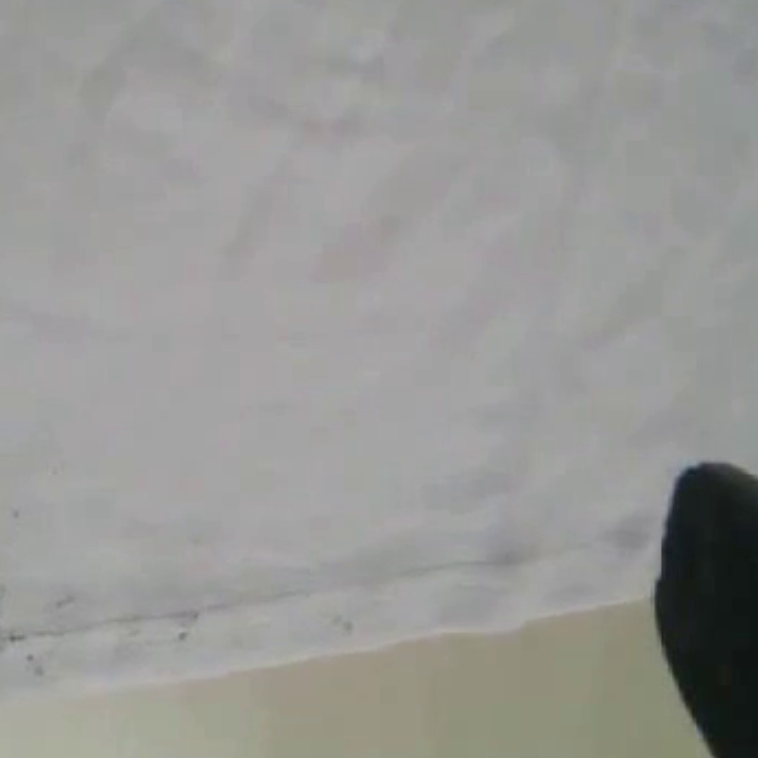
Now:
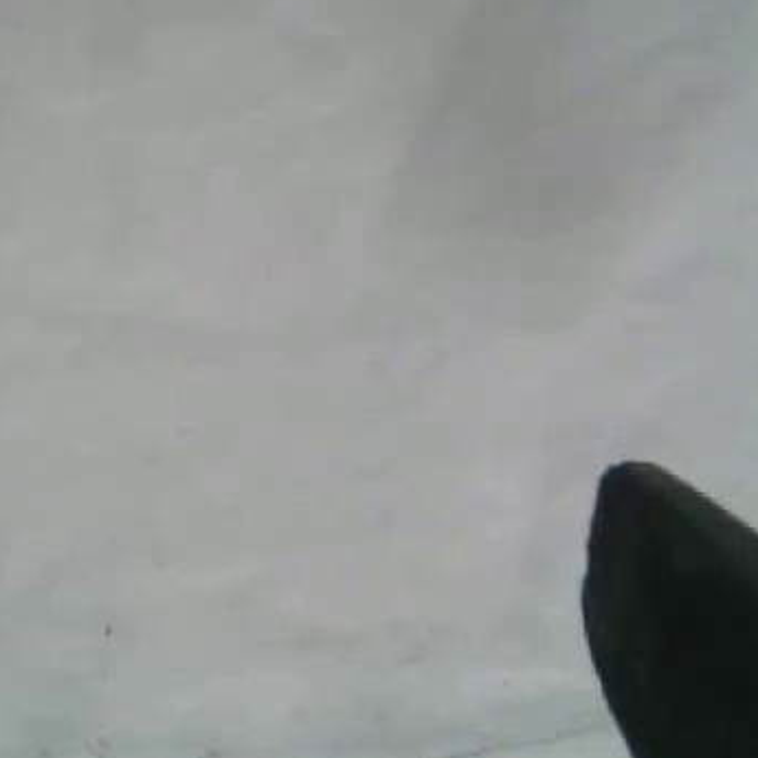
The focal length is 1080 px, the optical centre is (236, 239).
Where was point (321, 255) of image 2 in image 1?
[179, 297]
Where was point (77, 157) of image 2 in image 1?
[48, 227]
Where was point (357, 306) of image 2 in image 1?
[195, 328]
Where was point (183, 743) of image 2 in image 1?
[51, 590]
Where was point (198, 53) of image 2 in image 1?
[127, 177]
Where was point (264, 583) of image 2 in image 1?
[116, 491]
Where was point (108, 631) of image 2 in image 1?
[16, 515]
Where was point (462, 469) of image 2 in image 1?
[242, 429]
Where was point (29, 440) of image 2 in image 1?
out of view
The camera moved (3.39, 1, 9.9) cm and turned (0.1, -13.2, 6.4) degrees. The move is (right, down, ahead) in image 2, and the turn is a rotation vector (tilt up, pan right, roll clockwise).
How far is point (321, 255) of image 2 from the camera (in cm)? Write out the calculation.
In image 1: (179, 297)
Lens distortion: small
With the camera's turn undone = (179, 297) rotated by (-0.1, 13.2, -6.4) degrees = (437, 292)
Shift in x = 437 − 321 = 116 px
Pixels from centre = 437 − 236 = 201 px
Depth = (focal length × move right − pixels from centre × move ahead) ÷ shift = (1080 × 3.39 − 201 × 9.9) ÷ 116 = (3661.2 − 1989.9) ÷ 116 = 1671.3 ÷ 116 = 14.4 cm
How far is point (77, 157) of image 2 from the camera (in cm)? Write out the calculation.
In image 1: (48, 227)
Lens distortion: small
With the camera's turn undone = (48, 227) rotated by (-0.1, 13.2, -6.4) degrees = (298, 236)
Shift in x = 298 − 77 = 221 px
Pixels from centre = 298 − 236 = 62 px
Depth = (focal length × move right − pixels from centre × move ahead) ÷ shift = (1080 × 3.39 − 62 × 9.9) ÷ 221 = (3661.2 − 613.8) ÷ 221 = 3047.4 ÷ 221 = 13.8 cm
